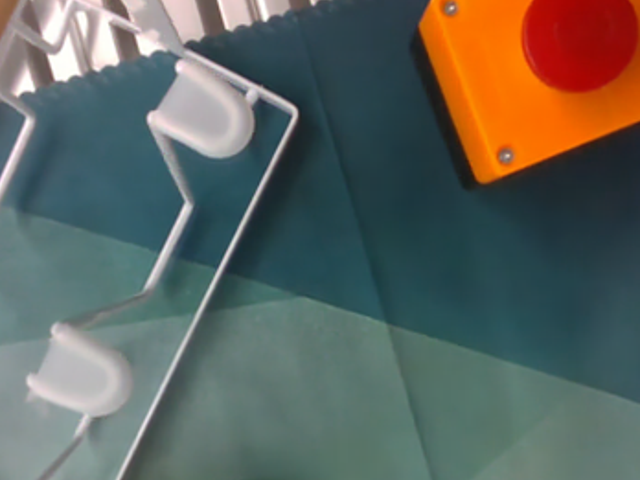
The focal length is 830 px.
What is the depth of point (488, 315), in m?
0.38
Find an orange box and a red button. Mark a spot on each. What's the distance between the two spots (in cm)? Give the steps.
Orange box: pixel (523, 120), depth ≈ 31.1 cm
Red button: pixel (580, 37), depth ≈ 28.8 cm
Difference across the image ≈ 2.6 cm
Depth difference = 31.1 - 28.8 = 2.3 cm
Total distance = √(difference across the image² + depth difference²) = √(2.6² + 2.3²) = 3.5 cm
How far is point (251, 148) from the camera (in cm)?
37.3
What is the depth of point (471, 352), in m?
0.38
